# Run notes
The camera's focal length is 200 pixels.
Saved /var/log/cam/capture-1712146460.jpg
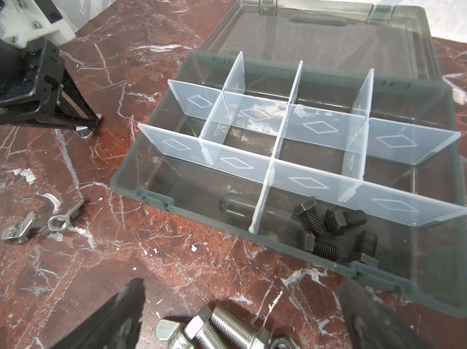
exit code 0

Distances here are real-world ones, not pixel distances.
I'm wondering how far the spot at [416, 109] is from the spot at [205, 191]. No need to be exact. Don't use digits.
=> Twenty-six centimetres.
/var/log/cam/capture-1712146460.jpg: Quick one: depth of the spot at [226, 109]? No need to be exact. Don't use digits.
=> Twenty-four centimetres.
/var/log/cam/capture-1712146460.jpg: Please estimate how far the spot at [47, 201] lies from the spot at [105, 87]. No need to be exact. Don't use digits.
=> Nineteen centimetres.
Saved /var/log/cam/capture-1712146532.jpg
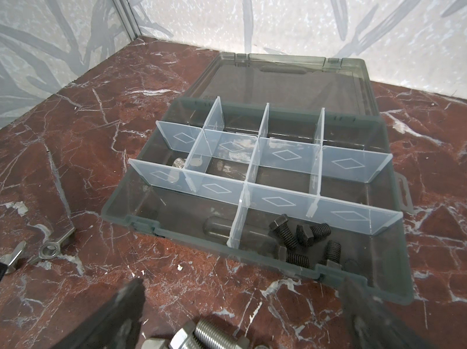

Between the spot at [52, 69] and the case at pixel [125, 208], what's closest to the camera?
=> The case at pixel [125, 208].
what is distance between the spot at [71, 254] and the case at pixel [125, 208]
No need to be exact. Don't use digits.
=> Nine centimetres.
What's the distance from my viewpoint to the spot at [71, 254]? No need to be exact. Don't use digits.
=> Twenty-five centimetres.
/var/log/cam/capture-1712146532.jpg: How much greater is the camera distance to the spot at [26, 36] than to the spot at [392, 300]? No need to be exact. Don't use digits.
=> Thirty-one centimetres.
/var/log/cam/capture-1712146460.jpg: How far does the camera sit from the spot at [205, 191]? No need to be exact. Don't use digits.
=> Twenty-three centimetres.
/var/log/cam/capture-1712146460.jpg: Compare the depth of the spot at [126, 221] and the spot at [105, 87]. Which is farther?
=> The spot at [105, 87].
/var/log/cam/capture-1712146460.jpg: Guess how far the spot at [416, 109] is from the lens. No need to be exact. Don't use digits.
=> Twenty-two centimetres.
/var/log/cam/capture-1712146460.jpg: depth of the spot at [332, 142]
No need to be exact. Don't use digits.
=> Twenty-two centimetres.
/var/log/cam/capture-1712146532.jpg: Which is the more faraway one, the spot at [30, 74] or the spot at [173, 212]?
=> The spot at [30, 74].
